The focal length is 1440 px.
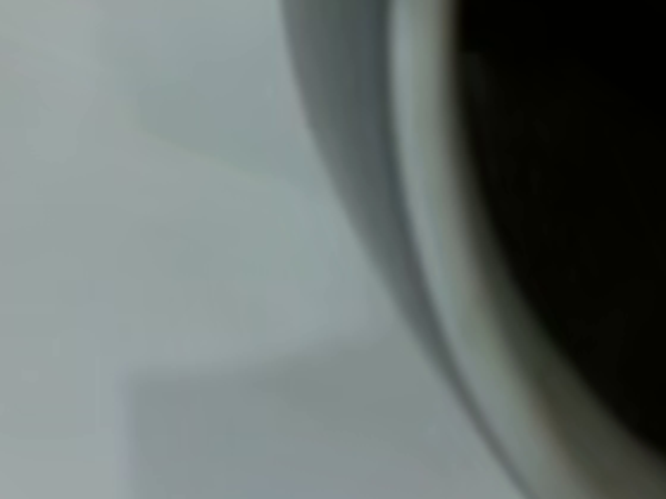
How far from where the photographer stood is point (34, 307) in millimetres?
176

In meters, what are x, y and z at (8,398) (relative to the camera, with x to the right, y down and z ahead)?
(-0.041, 0.019, 0.180)

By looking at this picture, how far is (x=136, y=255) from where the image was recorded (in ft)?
0.573

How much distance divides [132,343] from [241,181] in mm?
25

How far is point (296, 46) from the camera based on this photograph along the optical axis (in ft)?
0.541

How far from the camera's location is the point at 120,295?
176 millimetres

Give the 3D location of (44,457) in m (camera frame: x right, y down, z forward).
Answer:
(-0.037, 0.027, 0.182)

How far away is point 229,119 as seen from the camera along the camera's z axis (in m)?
0.170

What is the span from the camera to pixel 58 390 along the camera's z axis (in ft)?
0.590

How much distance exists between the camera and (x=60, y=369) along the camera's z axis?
0.587 feet

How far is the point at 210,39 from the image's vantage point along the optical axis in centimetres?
16.7

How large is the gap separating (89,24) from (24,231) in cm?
2.7

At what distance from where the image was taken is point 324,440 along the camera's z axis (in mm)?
183

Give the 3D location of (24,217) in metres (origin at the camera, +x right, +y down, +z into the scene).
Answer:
(-0.037, -0.004, 0.173)

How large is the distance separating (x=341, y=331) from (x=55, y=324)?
1.39 inches
